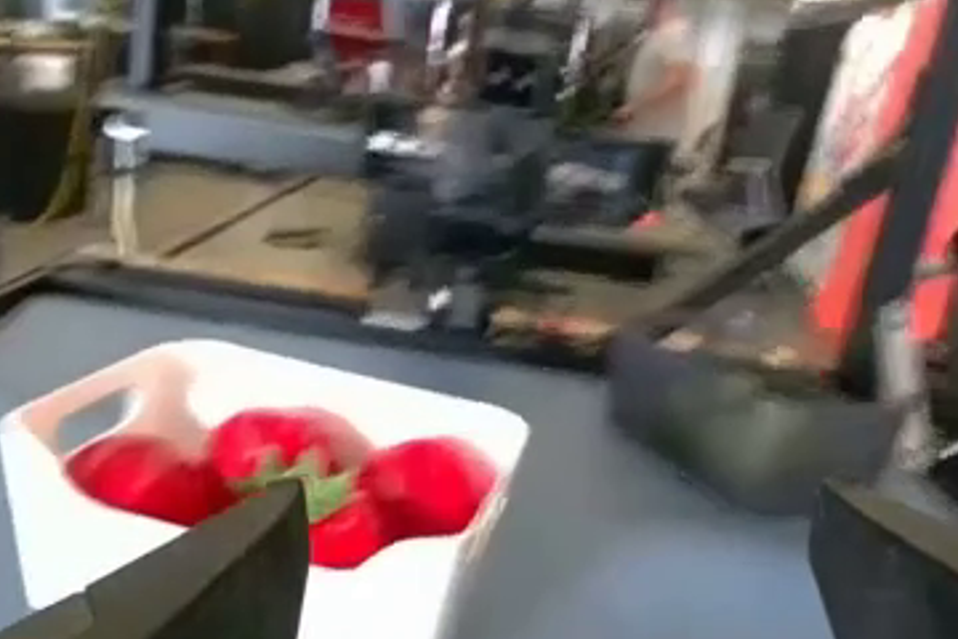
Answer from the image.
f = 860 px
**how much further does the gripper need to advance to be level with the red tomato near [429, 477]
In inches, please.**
9.8

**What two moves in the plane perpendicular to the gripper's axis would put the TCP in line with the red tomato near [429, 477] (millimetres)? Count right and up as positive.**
(-36, -122)

